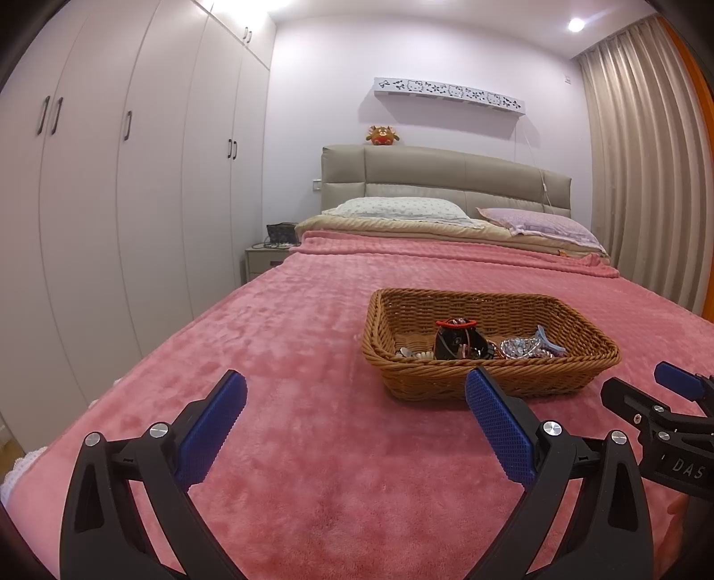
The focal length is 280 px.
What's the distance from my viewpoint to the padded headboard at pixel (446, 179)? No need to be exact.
Its depth is about 164 centimetres.
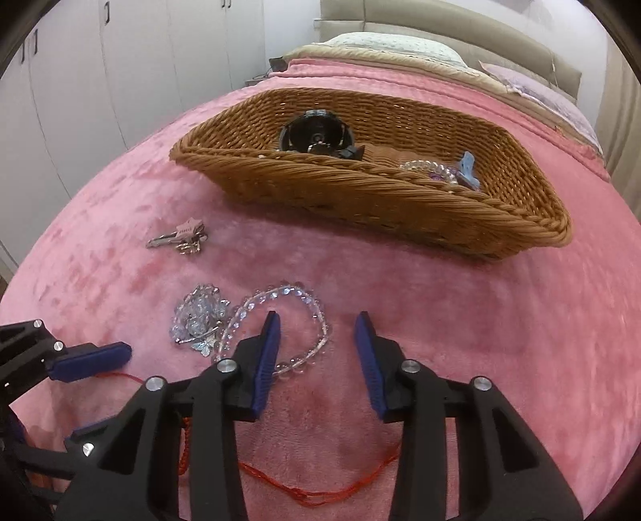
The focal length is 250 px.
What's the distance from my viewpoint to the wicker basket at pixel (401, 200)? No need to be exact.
Its depth is about 11 centimetres.
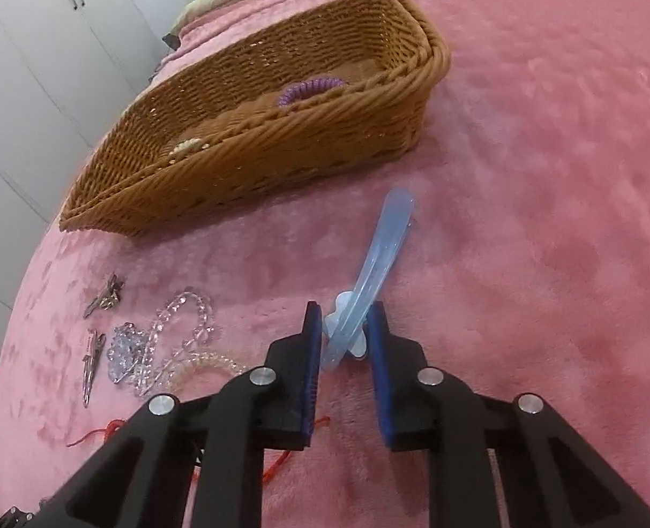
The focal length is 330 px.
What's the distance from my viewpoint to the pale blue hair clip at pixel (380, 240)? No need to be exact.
Its depth is about 14 centimetres.
